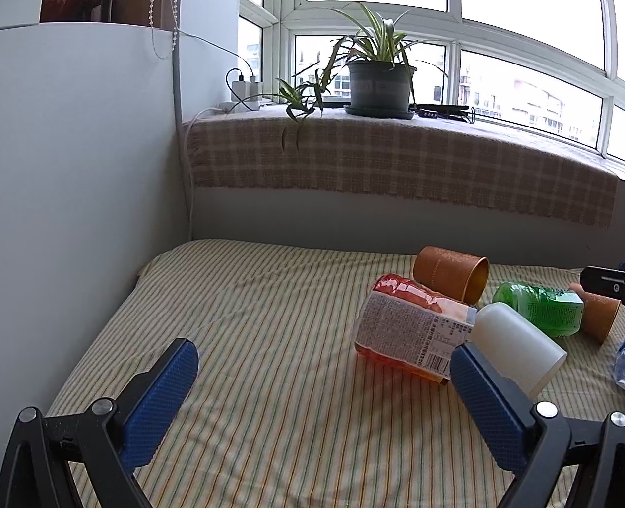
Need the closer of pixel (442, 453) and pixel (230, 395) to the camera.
pixel (442, 453)

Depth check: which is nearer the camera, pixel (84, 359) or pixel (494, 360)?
pixel (494, 360)

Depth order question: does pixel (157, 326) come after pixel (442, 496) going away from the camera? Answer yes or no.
yes

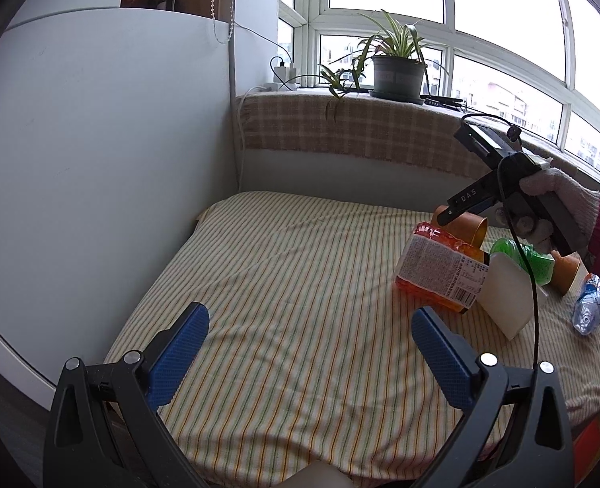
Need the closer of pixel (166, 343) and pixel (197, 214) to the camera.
pixel (166, 343)

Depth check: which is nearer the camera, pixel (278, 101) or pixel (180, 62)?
pixel (180, 62)

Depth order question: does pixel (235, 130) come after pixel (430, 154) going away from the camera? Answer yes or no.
yes

